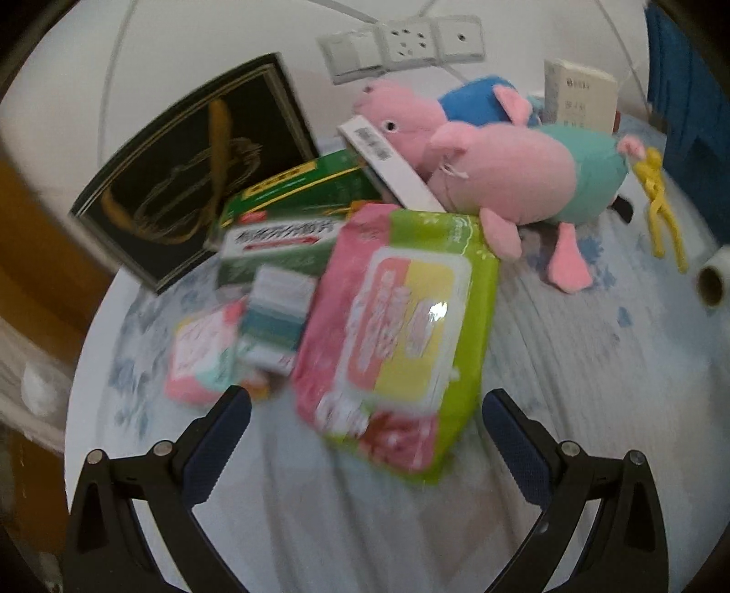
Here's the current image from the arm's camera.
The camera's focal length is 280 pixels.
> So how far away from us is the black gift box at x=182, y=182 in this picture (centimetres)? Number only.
22.3
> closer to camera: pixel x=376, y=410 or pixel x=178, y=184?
pixel x=376, y=410
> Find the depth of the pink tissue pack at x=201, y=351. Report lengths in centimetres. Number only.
17.6
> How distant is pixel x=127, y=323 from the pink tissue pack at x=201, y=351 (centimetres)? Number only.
26.7
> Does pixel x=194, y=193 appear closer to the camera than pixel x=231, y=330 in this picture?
no
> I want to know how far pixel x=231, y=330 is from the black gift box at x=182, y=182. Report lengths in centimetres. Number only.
17.9
